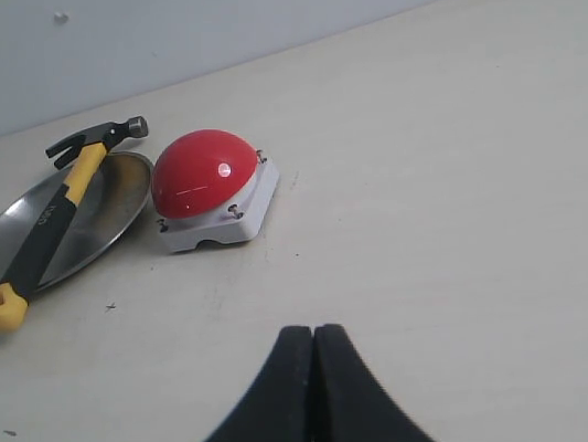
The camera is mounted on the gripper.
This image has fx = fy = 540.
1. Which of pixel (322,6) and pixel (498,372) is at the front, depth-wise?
pixel (498,372)
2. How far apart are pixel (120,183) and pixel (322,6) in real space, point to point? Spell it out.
thirty-two centimetres
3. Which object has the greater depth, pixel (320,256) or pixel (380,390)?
pixel (320,256)
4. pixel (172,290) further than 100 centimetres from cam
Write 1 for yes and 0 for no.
0
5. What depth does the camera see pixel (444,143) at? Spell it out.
forty-three centimetres
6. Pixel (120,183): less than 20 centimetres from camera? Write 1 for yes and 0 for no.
0
